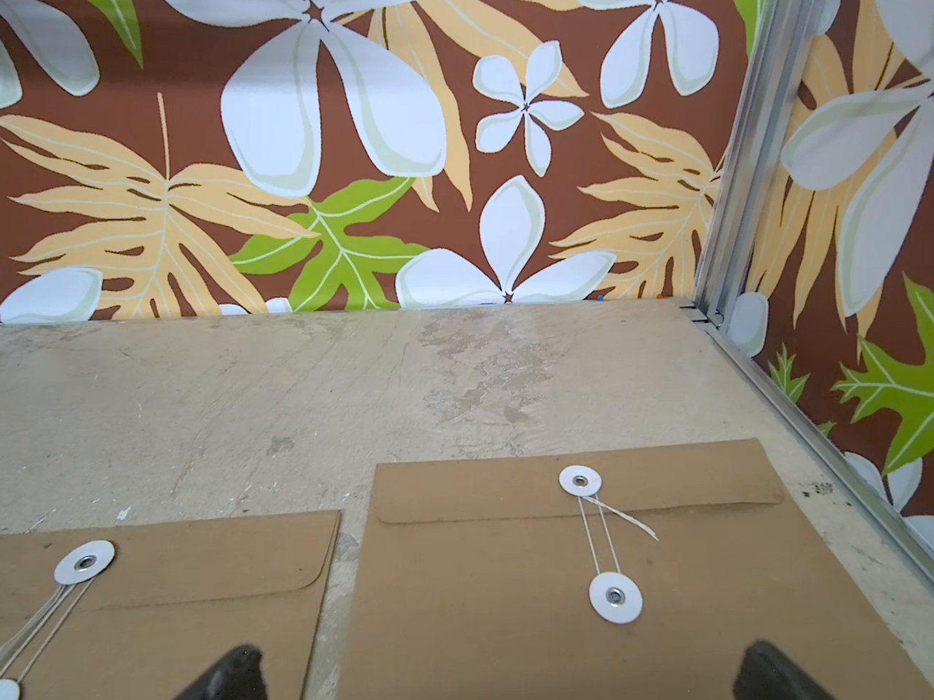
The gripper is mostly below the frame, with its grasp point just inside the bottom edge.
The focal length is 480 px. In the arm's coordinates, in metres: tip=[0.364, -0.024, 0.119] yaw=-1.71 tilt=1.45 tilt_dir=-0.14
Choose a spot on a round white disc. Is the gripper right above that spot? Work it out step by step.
Round white disc: at (87, 560)
Where the gripper would land: below the image
Gap right in the image: about -0.204 m
Gap up in the image: about 0.104 m
Image right, in the arm's axes = (cos(yaw), sin(yaw)) = (cos(-1.71), sin(-1.71)) = (-0.139, -0.990)
Image up, in the arm's axes = (-sin(yaw), cos(yaw)) = (0.990, -0.139)
Move = gap right * image right + gap up * image up = -0.204 * (-0.139, -0.990) + 0.104 * (0.990, -0.139) = (0.131, 0.188) m
New position = tip + move = (0.364, -0.024) + (0.131, 0.188) = (0.495, 0.164) m
Length of the move = sqrt(0.131^2 + 0.188^2) = 0.229 m
Lined up (within 0.02 m)? 0.229 >= 0.02, so no
